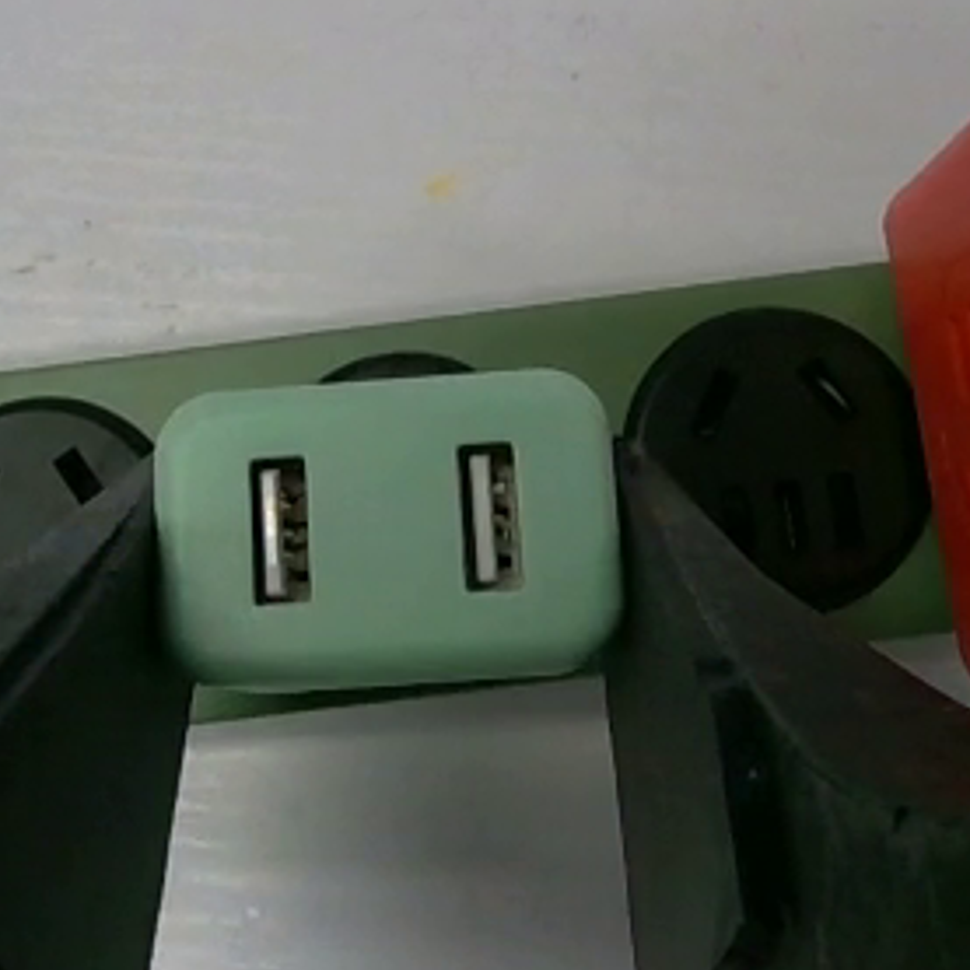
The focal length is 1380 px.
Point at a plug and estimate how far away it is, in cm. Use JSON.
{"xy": [362, 537], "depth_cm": 12.2}
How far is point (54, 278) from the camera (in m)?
0.181
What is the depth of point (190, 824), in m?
0.167
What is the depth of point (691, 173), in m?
0.182
